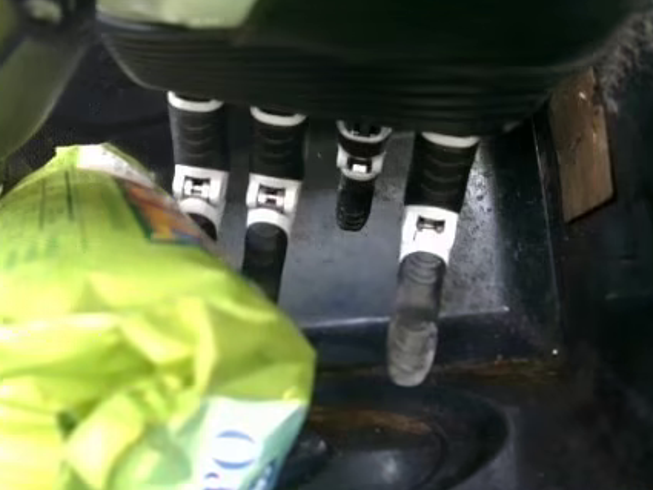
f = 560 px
More than 200 millimeters between the camera and pixel <567, 484>? Yes or no?
No
Let me know the depth of pixel <335, 269>. (Unit: mm) A rough figure will do. Number only.
359
how far away is pixel <497, 398> from the camera in this shot
(Unit: mm) A rough figure will do. Number only.
233
Find out if pixel <558, 370> is farther than 300 millimeters from the camera
Yes or no?
No
camera distance: pixel <323, 175> less than pixel <556, 92>? Yes or no?
No
In this picture, how far from the camera is pixel <644, 430>, in mm? A rough figure will do. Number only.
128
